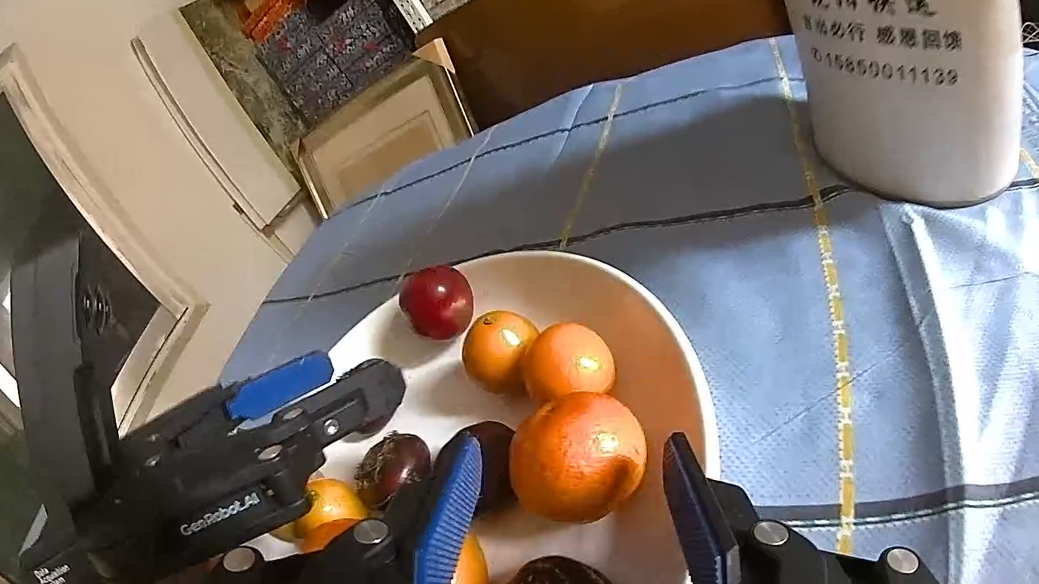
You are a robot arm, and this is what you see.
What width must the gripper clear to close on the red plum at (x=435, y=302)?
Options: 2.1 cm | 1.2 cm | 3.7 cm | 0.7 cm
3.7 cm
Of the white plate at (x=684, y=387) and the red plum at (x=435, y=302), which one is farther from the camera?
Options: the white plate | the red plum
the red plum
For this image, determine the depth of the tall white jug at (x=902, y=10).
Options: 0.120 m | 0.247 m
0.120 m
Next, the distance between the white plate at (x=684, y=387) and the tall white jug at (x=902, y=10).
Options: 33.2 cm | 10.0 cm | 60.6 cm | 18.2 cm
18.2 cm
